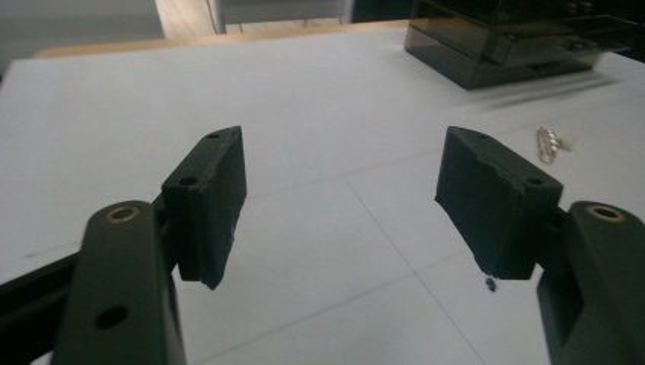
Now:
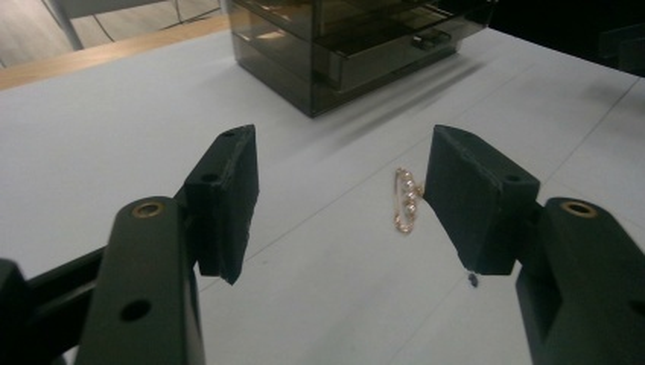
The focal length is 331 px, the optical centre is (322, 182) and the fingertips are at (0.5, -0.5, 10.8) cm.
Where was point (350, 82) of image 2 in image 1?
[513, 61]
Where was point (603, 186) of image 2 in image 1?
out of view
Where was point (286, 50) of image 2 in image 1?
[461, 36]
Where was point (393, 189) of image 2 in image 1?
[535, 139]
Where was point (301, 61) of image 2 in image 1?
[474, 43]
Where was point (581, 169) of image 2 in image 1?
out of view
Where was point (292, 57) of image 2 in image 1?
[465, 40]
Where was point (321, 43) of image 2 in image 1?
[496, 30]
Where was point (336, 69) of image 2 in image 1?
[504, 49]
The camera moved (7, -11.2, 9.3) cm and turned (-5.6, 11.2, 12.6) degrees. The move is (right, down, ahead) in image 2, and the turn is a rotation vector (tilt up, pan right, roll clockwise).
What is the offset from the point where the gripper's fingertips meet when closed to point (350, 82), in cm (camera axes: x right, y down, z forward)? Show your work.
In image 1: (513, 61)
Lens distortion: small
Without the rotation = (513, 61) rotated by (5.6, -11.2, -12.6) degrees = (409, 3)
Shift in y = 3 - 82 = -79 px
Pixels from centre = 3 - 182 = -179 px
Depth = (focal length * move down - pixels from centre * move ahead) / shift = (331 * (-11.2) - (-179) * 9.3) / (-79) = (-3707.2 - (-1664.7)) / (-79) = -2042.5 / (-79) = 25.9 cm
Right of the camera = (x - centre x) * depth / focal length = (350 - 322) * 25.9 / 331 = 2.2 cm
Down from the camera = (y - centre y) * depth / focal length = (82 - 182) * 25.9 / 331 = -7.8 cm
Offset = (right, down, depth) - fingertips = (2.2, -7.8, 25.9) - (0.5, -0.5, 10.8) = (1.7, -7.3, 15.1) cm
Between the fingers? no
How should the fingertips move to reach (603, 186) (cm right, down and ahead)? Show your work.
In image 1: out of view, so can't triangulate
Depth by eye ≈ 25.2 cm
Right of the camera ≈ 21.6 cm
Down from the camera ≈ 0.3 cm
Offset = (right, down, depth) - fingertips = (21.6, 0.3, 25.2) - (0.5, -0.5, 10.8) = (21.1, 0.8, 14.4) cm
Between the fingers? no
